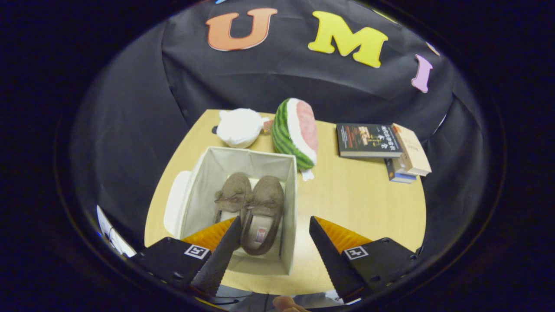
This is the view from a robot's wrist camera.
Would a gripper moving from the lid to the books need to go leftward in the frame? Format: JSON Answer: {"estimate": "no"}
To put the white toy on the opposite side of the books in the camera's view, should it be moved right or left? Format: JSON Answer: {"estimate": "right"}
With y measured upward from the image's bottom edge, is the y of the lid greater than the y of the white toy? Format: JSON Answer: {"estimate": "no"}
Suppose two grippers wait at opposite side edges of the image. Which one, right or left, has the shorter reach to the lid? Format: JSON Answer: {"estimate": "left"}
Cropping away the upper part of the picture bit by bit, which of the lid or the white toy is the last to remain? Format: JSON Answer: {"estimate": "the lid"}
